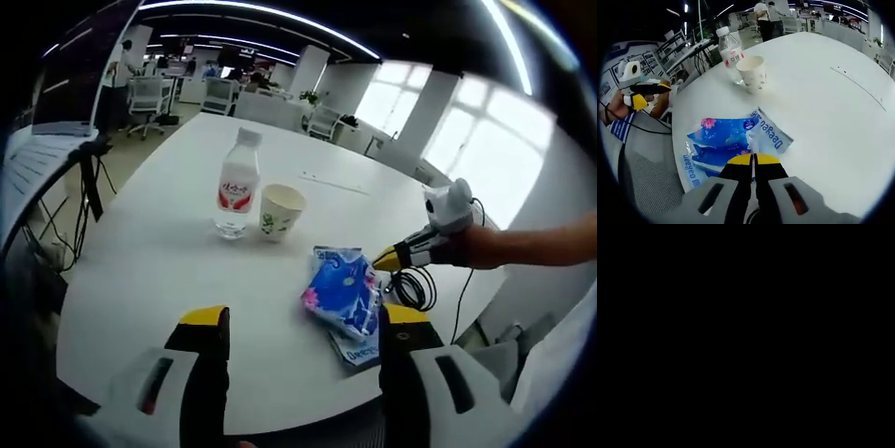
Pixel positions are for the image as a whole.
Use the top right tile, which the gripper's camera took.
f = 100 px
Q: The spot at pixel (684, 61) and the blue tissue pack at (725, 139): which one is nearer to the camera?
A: the blue tissue pack at (725, 139)
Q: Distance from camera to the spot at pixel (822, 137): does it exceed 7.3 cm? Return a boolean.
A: true
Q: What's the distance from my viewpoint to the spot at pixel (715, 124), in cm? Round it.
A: 21 cm
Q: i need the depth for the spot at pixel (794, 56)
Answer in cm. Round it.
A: 32 cm
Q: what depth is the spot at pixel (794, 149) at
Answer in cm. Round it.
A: 15 cm
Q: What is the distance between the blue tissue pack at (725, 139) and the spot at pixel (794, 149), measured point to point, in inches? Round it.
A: 5 in
